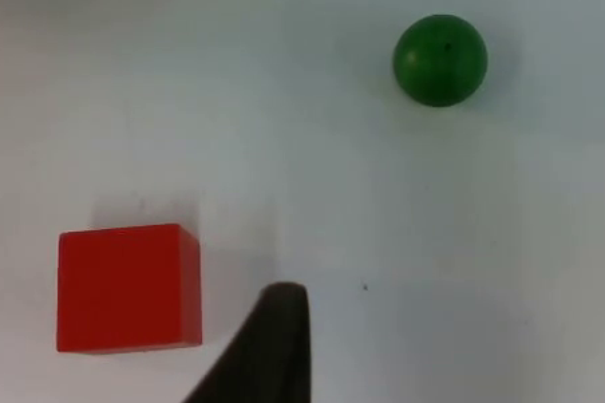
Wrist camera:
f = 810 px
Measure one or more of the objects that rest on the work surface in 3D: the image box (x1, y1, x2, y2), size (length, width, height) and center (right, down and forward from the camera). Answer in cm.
- red cube: [56, 224, 202, 353], [5.0, 4.8, 5.1], [-6.9, 4.0, 36.2] cm
- green ball: [394, 15, 487, 107], [4.2, 3.8, 3.6], [6.5, -6.3, 38.3] cm

